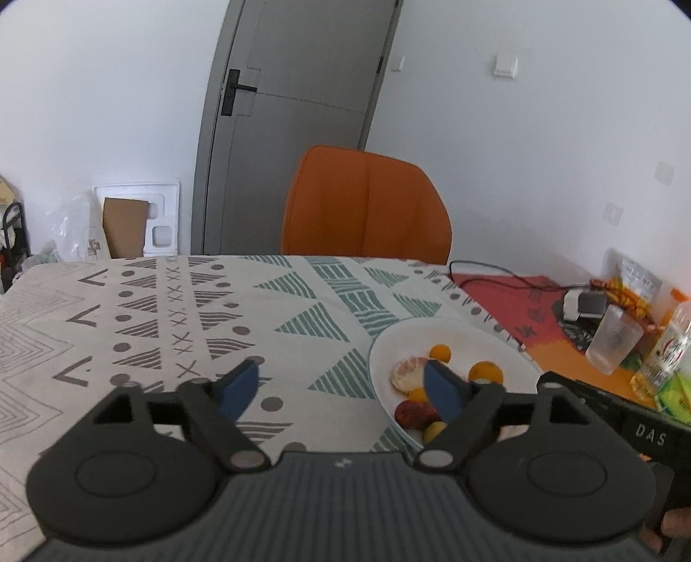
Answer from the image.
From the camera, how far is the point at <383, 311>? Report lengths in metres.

0.394 m.

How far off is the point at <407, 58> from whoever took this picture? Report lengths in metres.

1.208 m.

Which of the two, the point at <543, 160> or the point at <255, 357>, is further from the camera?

The point at <543, 160>.

